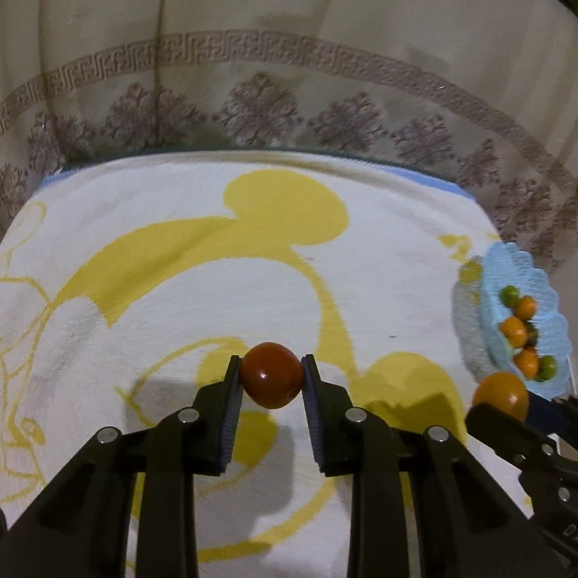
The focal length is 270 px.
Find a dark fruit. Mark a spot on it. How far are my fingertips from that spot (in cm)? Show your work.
Where the fingertips would meet: pixel (271, 364), depth ≈ 13.1 cm
Dark fruit: pixel (270, 372), depth ≈ 10.5 cm
Forward = object depth - fingertip depth = 10.5 - 13.1 = -2.6 cm
Right of the fingertips ≈ 0.0 cm
Down from the fingertips ≈ -0.4 cm
Total distance = √(forward² + right² + down²) = √((-2.6)² + 0.0² + (-0.4)²) = 2.6 cm
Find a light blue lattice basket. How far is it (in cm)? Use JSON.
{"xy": [505, 266], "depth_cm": 27.7}
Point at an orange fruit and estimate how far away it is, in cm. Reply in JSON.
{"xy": [491, 392], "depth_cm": 9.4}
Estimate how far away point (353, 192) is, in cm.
34.7
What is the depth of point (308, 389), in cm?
10.2
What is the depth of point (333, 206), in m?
0.329
